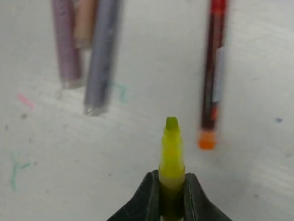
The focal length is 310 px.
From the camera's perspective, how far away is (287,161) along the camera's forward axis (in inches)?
6.89

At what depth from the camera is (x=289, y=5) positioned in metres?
0.163

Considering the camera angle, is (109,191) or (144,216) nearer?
(144,216)

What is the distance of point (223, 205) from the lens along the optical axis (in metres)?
0.188

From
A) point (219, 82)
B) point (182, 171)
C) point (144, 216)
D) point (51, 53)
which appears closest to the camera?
point (144, 216)

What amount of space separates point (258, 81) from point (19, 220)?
0.602 ft

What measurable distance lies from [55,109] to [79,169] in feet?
0.133

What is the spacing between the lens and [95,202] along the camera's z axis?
8.11 inches

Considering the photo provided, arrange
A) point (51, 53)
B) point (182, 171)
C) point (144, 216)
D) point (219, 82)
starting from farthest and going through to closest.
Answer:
point (51, 53) > point (219, 82) > point (182, 171) > point (144, 216)

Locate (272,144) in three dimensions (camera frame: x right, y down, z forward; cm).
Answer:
(7.3, 2.0, 17.6)

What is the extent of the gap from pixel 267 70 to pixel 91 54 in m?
0.100

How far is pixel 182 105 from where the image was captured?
0.184m

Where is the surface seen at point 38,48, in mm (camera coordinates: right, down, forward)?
(-66, -37, 198)

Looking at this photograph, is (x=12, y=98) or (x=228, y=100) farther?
(x=12, y=98)

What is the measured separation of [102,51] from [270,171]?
119mm

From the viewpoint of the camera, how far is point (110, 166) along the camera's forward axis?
0.200m

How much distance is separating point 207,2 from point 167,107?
63 millimetres

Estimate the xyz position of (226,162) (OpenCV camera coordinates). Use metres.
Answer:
(0.047, 0.031, 0.183)

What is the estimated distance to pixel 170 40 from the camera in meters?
0.180

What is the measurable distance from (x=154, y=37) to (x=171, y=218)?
4.03 inches

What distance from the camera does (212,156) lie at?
18.5 centimetres

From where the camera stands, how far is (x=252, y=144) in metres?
0.178
